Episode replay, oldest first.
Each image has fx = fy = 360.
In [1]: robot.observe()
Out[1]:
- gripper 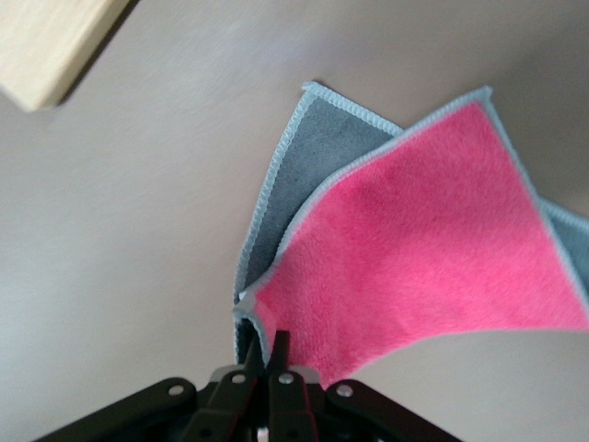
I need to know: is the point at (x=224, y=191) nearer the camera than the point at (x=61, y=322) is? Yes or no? yes
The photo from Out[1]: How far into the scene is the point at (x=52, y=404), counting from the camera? I'd say 13.4 in.
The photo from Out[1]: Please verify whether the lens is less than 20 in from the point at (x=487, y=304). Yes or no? yes
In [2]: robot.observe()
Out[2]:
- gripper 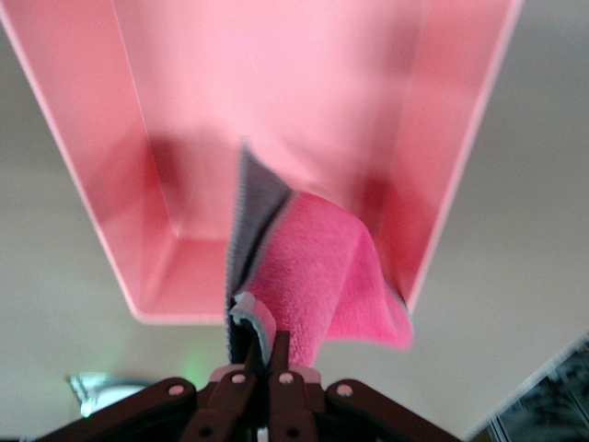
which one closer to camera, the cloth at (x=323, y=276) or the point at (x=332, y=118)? the cloth at (x=323, y=276)
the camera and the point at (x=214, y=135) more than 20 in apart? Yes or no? no
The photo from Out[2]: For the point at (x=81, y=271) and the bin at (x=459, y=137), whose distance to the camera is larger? The point at (x=81, y=271) is farther.
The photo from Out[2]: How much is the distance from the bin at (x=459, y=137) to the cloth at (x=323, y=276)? Just about 4.8 in.
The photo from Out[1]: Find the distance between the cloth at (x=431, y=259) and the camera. Around 8.5 in.
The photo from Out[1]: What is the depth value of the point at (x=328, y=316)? 7.9 in or so.
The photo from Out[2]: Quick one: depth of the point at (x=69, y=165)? Estimated at 8.4 in.
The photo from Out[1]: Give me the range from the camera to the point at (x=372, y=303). Around 8.9 in.
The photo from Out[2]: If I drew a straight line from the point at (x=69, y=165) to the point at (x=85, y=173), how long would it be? Around 0.5 in.
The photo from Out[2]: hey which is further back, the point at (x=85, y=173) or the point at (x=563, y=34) The point at (x=563, y=34), it's more distant.
